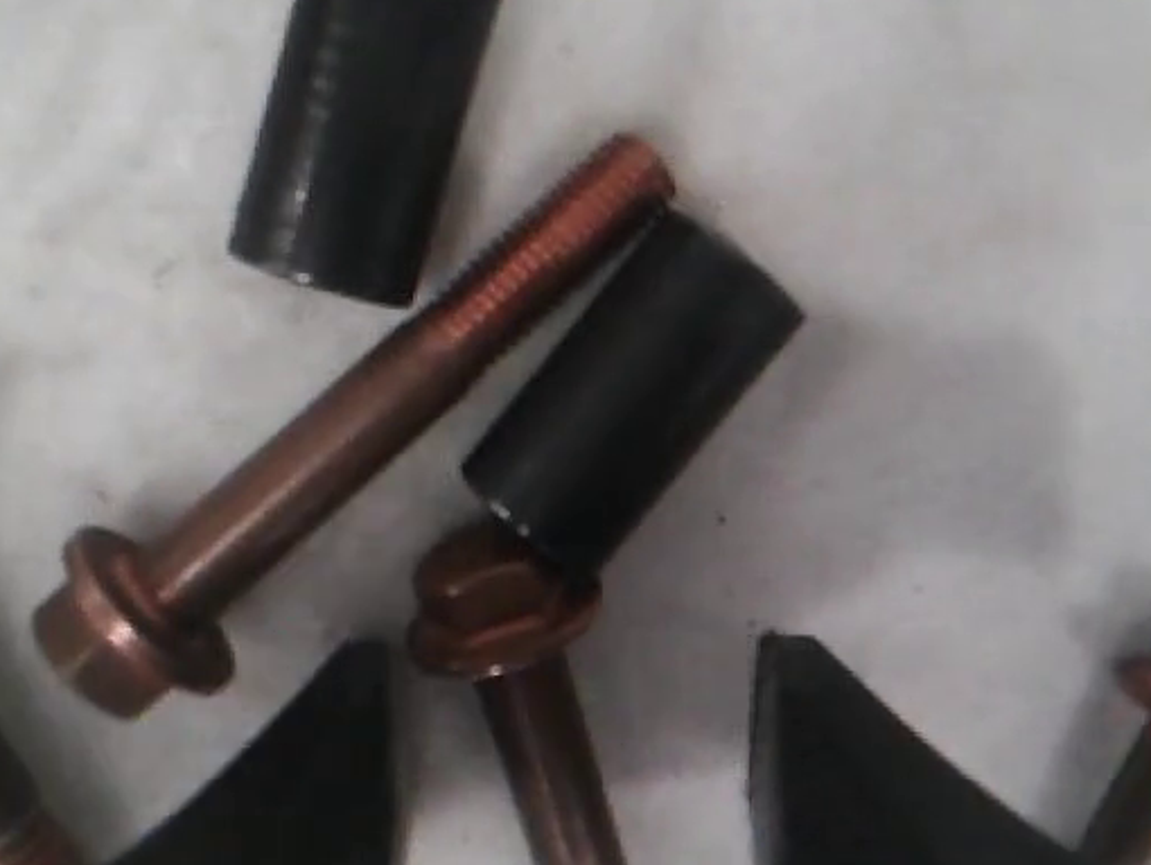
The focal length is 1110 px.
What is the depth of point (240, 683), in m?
0.123
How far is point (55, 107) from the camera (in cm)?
10.9
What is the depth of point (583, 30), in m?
0.116
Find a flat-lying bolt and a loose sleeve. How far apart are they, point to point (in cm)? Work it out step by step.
Flat-lying bolt: at (558, 796), depth: about 12.1 cm
Loose sleeve: at (637, 398), depth: about 10.7 cm
Gap across the image: about 4.4 cm
Depth gap = 12.1 - 10.7 = 1.4 cm
Distance = sqrt(gap across the image^2 + depth gap^2) = sqrt(4.4^2 + 1.4^2) = 4.6 cm
